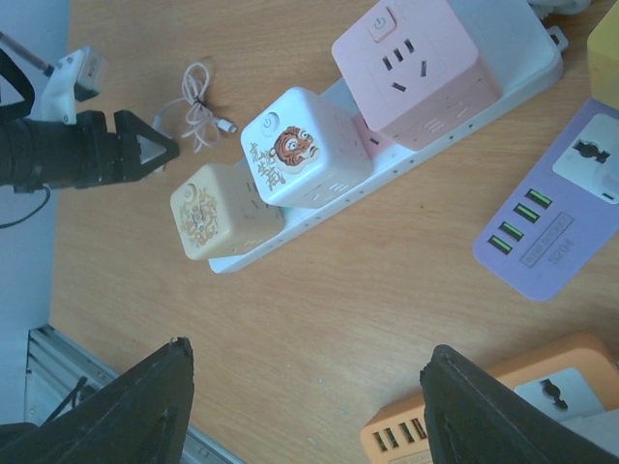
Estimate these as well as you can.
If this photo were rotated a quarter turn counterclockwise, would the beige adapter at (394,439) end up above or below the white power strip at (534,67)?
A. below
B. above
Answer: A.
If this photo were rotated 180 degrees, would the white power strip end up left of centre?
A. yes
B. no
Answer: A.
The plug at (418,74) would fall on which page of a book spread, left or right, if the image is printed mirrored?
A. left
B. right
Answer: A.
